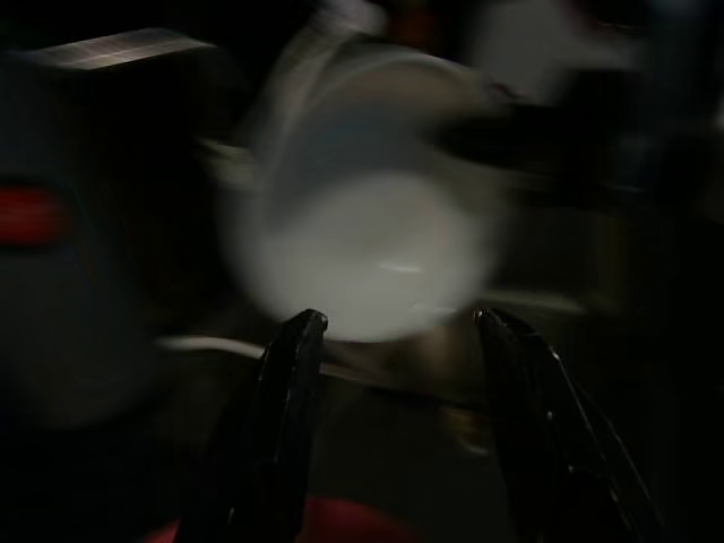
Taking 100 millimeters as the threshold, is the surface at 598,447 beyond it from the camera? No
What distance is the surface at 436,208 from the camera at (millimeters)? 248 millimeters
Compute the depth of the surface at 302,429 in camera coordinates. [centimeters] 8.1 centimeters
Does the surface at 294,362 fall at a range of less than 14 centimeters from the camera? Yes
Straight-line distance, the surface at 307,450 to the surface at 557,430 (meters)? 0.043 meters
